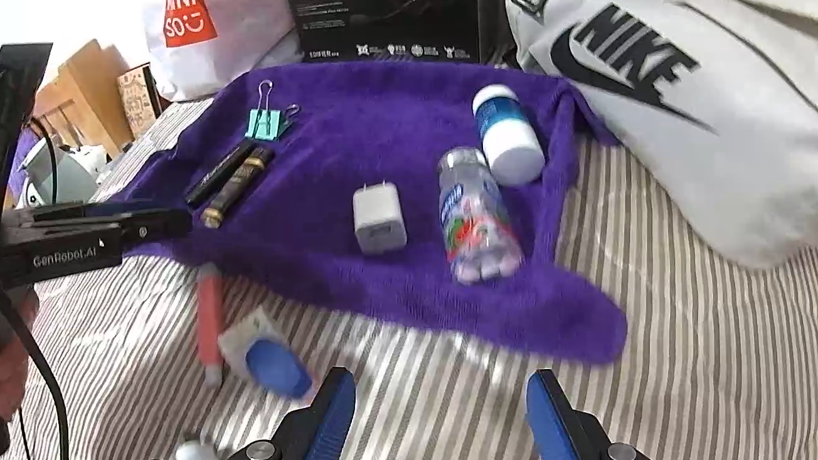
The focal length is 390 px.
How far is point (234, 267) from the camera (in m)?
0.218
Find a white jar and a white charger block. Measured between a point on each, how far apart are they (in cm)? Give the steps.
White jar: at (512, 150), depth: about 22.0 cm
White charger block: at (379, 226), depth: about 20.9 cm
Offset in the image plane: about 9.1 cm
Depth offset = 22.0 - 20.9 = 1.1 cm
Straight-line distance = sqrt(offset in the image plane^2 + depth offset^2) = sqrt(9.1^2 + 1.1^2) = 9.2 cm
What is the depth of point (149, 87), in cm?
56.4
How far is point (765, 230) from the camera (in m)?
0.164
